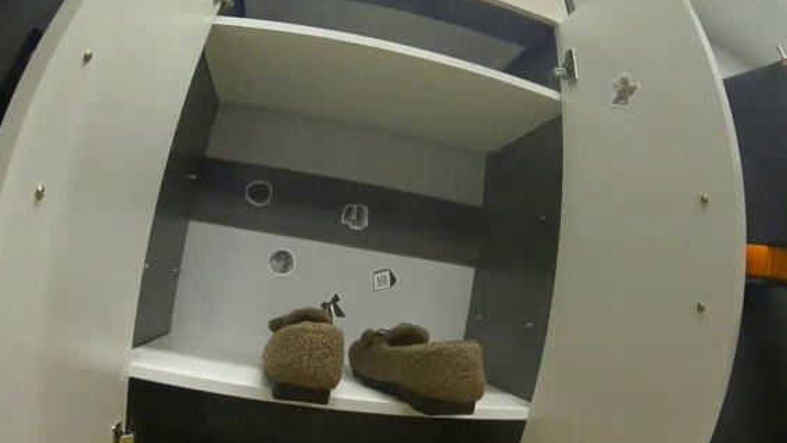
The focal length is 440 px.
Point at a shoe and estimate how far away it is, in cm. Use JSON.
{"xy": [300, 357], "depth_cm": 40.0}
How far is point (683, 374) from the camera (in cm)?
27.2
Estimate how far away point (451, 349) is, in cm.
42.1
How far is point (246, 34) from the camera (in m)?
0.48
